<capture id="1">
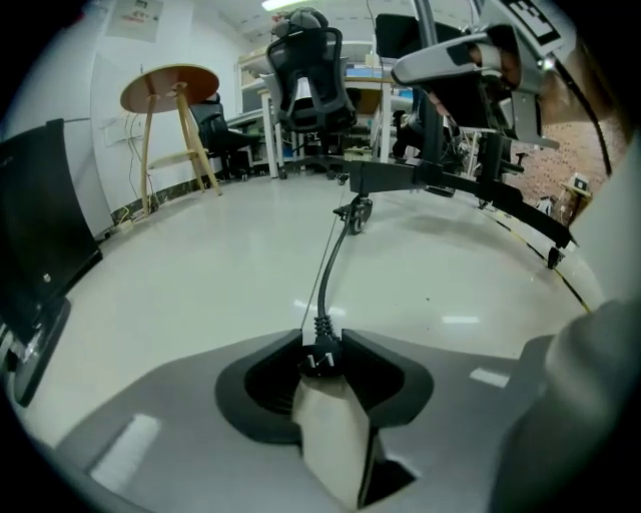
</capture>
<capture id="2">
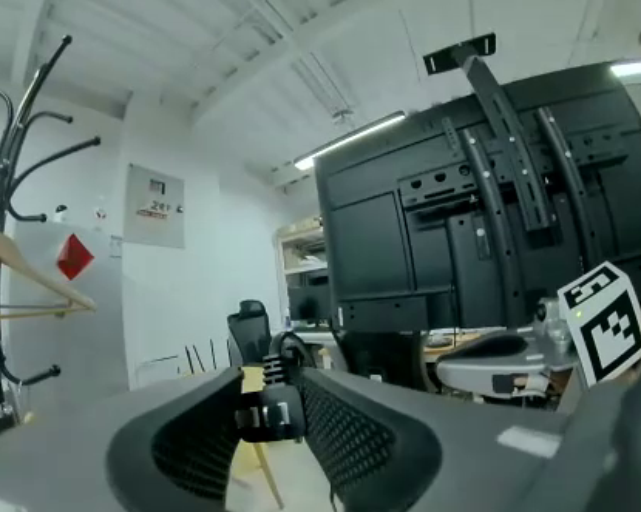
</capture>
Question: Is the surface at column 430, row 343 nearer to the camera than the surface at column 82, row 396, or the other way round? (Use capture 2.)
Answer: surface at column 82, row 396

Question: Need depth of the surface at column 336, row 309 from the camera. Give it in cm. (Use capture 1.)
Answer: 12.8

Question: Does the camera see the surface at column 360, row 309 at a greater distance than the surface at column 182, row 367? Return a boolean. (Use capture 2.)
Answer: False

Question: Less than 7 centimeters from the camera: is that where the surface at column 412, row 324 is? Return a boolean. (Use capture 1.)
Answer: False

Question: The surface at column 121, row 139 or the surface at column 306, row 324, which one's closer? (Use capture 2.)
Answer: surface at column 121, row 139

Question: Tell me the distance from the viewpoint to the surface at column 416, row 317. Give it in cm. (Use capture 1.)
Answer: 11.4

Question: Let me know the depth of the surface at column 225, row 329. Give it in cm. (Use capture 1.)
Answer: 11.0

